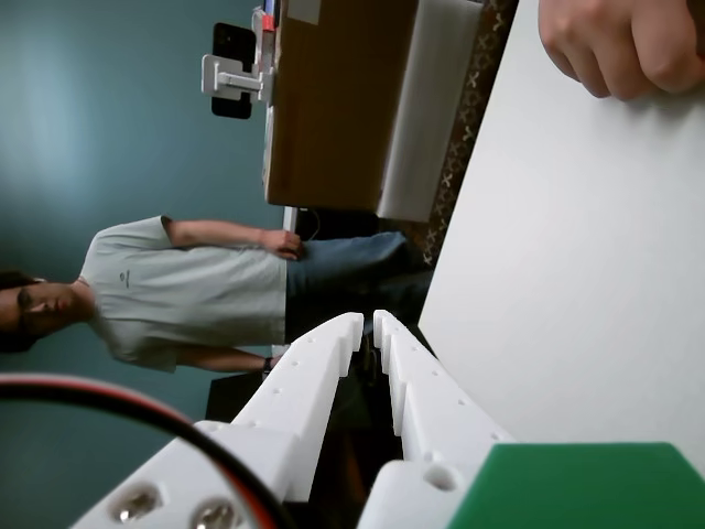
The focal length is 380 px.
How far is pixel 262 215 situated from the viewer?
2826 mm

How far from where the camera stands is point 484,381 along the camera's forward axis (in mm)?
406

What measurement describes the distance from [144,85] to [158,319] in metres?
1.825

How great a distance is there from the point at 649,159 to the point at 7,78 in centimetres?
312.5

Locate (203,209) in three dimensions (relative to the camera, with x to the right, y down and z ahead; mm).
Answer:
(-1049, -422, 2731)

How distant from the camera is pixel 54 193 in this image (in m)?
2.469

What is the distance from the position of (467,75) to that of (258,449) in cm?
84.0

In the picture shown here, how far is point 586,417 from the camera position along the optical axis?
27.8 centimetres

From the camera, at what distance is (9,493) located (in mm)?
2197

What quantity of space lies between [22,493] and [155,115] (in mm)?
2441

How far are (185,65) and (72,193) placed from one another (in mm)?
1107

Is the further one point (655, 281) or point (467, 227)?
point (467, 227)

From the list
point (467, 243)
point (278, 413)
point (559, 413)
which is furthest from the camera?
point (467, 243)

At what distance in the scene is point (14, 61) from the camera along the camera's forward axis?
2166mm

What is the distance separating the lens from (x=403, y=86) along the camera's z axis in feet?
2.492

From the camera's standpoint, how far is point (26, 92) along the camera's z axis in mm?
2237

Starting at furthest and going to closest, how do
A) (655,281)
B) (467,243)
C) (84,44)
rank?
1. (84,44)
2. (467,243)
3. (655,281)

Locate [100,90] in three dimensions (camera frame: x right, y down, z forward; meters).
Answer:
(-1.520, -1.085, 2.325)

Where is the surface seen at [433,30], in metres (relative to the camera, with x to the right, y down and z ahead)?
(0.156, -0.450, 0.724)

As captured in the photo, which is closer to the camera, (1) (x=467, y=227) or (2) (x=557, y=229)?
(2) (x=557, y=229)

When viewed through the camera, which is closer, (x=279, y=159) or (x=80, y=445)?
(x=279, y=159)

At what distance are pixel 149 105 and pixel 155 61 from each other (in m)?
0.263

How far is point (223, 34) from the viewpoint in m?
0.733
